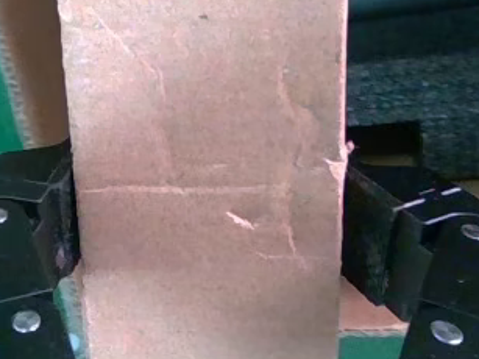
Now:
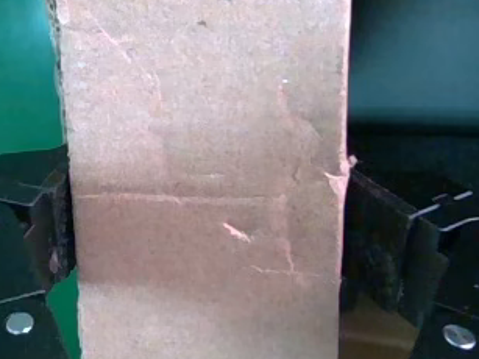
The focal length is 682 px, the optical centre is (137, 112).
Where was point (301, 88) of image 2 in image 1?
moved
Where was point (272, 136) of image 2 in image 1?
moved
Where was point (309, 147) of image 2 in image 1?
moved
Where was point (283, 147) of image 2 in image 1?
moved
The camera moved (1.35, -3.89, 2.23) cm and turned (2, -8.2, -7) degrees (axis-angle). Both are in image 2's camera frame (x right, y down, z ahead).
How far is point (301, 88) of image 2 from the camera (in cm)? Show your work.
Same point in image 1: it moved, so can't triangulate
Depth by eye ≈ 12.8 cm
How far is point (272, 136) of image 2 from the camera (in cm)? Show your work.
Same point in image 1: it moved, so can't triangulate
Depth by eye ≈ 13.1 cm
